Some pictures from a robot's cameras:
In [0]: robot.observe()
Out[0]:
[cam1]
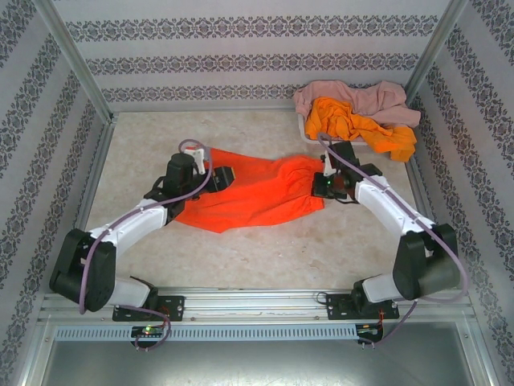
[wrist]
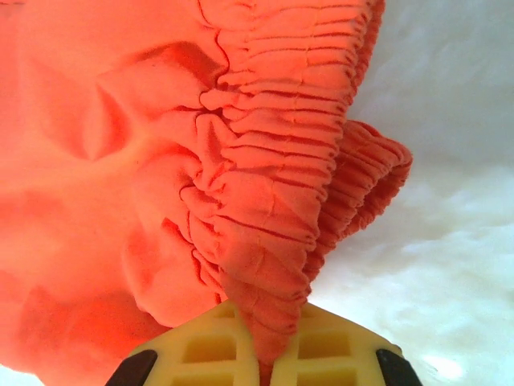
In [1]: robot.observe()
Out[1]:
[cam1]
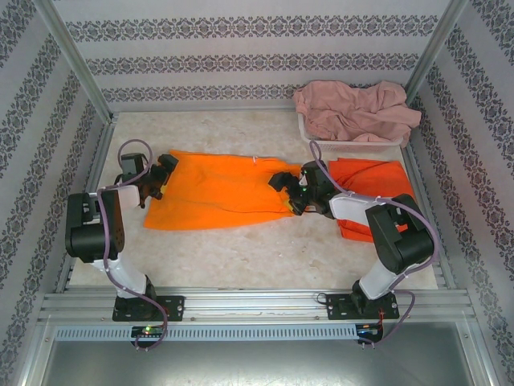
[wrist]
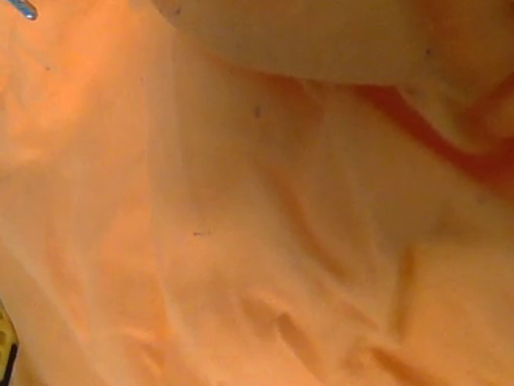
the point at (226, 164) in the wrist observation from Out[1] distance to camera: 0.131 m
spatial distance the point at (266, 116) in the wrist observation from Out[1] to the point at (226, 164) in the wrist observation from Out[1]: 0.015 m
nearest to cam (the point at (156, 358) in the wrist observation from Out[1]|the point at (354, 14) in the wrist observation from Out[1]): The point at (354, 14) in the wrist observation from Out[1]
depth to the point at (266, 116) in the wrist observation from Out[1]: 0.121 m
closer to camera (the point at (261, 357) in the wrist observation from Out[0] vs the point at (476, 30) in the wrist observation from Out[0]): The point at (261, 357) in the wrist observation from Out[0]
